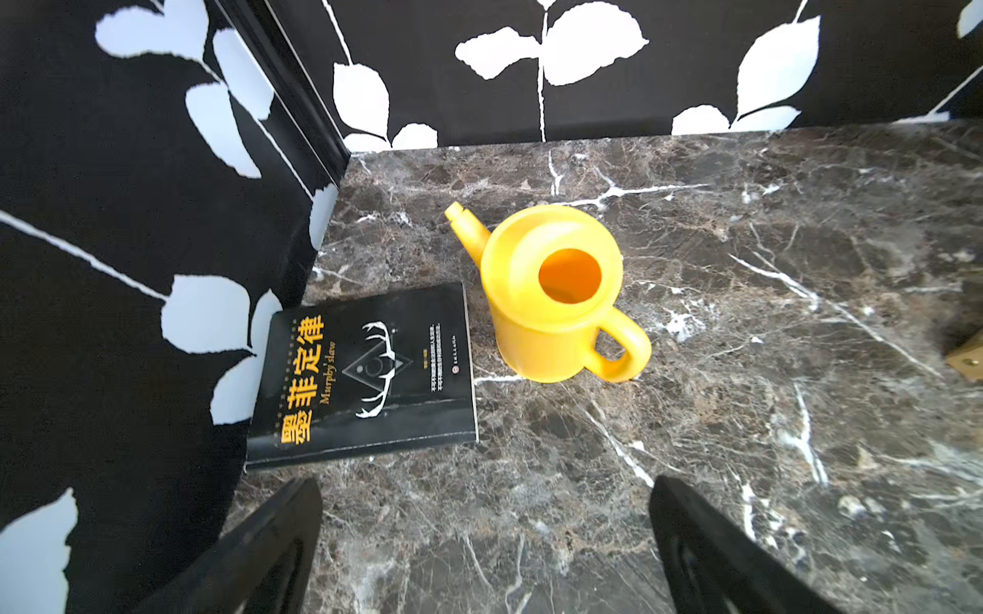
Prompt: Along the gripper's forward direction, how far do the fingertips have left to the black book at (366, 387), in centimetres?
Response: 18.8 centimetres

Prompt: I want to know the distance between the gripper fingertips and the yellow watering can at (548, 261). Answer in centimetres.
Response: 16.7 centimetres

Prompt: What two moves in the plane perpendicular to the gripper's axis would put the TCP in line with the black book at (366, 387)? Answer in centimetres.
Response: left 10.8 centimetres / down 12.6 centimetres

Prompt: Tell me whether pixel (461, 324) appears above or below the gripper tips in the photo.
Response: above

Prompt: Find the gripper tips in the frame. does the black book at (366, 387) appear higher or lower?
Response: higher

